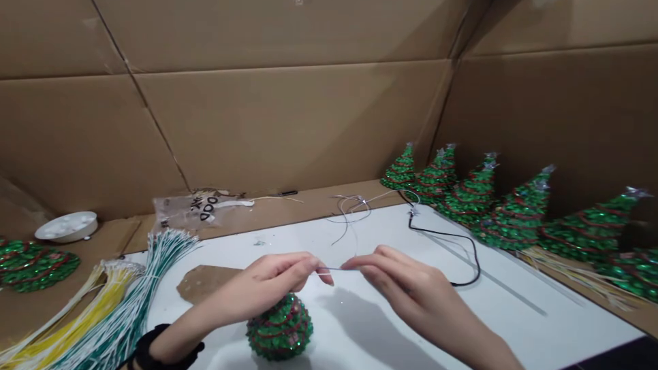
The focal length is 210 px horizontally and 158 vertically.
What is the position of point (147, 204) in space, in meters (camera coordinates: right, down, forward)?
(-0.511, 0.073, 0.513)

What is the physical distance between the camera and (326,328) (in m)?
0.331

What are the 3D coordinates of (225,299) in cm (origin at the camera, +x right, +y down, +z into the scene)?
(-8.8, 13.1, 16.8)

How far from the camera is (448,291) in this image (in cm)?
20.3

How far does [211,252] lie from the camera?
1.437 feet

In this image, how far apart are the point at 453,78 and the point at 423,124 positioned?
0.511 feet

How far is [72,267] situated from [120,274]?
0.475ft

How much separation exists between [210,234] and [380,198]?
496 mm

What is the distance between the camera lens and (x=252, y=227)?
516mm

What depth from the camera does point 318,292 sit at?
38.5 centimetres

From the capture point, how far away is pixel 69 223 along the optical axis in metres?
0.406

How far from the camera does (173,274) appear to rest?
14.82 inches

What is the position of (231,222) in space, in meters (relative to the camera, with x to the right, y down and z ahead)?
(-0.257, 0.134, 0.521)

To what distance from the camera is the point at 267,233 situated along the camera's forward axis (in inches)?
20.05

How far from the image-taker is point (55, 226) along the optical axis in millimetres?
390

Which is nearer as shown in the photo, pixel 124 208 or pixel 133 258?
pixel 133 258

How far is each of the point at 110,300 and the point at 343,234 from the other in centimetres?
48.4

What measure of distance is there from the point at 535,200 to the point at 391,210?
10.48 inches

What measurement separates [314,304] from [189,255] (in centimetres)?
29.8

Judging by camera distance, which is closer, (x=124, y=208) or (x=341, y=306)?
(x=341, y=306)
